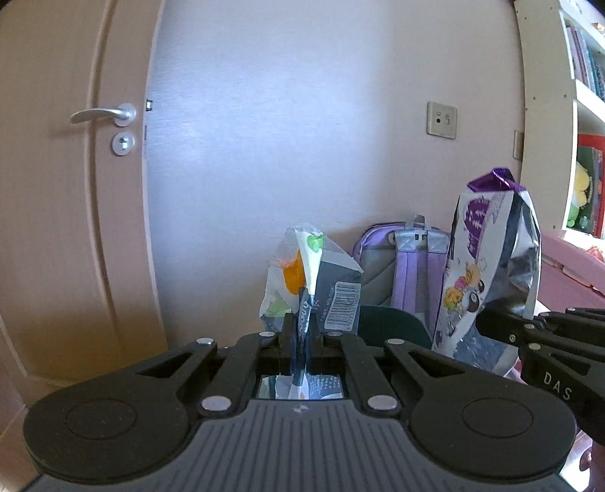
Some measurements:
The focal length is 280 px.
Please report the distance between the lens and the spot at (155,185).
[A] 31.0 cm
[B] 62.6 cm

[B] 62.6 cm

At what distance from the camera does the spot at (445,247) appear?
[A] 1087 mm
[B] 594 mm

[B] 594 mm

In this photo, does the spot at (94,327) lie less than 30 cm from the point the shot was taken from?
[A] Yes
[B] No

[B] No

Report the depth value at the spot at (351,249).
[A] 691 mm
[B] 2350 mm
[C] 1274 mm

[A] 691 mm

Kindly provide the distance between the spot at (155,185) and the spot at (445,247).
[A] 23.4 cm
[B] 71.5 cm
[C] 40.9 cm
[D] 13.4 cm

[B] 71.5 cm

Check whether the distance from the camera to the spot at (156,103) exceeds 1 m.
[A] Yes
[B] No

[B] No

